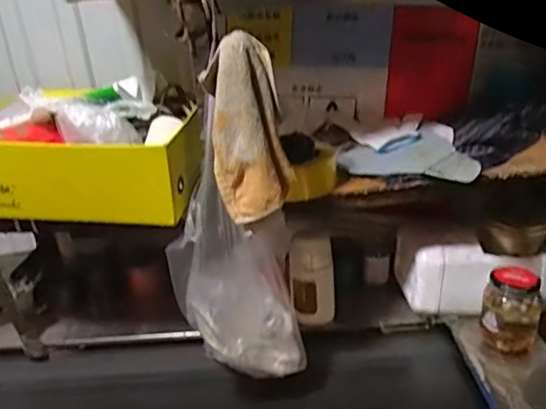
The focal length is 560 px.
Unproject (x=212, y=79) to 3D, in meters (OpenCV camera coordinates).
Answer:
(-0.075, -0.155, 0.694)

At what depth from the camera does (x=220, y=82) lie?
675 mm

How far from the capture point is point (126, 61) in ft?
3.52

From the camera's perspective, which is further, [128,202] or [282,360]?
[128,202]

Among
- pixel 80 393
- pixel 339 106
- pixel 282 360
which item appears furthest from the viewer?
pixel 339 106

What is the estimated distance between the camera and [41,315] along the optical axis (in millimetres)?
1070

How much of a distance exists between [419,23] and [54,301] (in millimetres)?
865

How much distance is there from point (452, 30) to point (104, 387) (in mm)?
863

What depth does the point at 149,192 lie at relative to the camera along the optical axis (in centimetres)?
103.5

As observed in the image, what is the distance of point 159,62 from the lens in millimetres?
1036

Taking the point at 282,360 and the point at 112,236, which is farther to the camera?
the point at 112,236

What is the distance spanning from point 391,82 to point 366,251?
1.062ft

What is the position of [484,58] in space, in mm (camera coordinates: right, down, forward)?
(385, -266, 1021)

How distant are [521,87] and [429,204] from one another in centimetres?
28.6

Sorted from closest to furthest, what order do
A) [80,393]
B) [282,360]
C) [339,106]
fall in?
[282,360]
[80,393]
[339,106]

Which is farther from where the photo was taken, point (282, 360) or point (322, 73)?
point (322, 73)

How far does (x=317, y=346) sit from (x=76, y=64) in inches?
26.40

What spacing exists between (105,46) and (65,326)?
0.52 metres

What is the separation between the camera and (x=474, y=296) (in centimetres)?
92.6

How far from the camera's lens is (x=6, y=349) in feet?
3.30

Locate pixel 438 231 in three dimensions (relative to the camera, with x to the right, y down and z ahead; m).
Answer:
(0.300, 0.049, 1.021)

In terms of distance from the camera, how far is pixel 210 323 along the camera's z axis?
0.76 metres

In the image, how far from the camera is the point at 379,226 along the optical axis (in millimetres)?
1097
